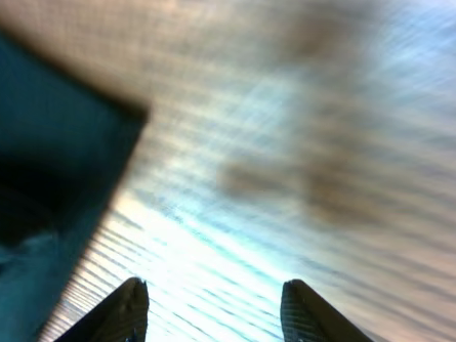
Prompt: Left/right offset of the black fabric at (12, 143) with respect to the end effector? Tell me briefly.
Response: Should be 8.5 centimetres left.

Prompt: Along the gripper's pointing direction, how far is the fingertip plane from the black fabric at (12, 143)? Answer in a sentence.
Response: It's 6.0 centimetres.

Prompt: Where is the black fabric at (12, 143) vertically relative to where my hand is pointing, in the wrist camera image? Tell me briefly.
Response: Approximately 2.5 centimetres up.

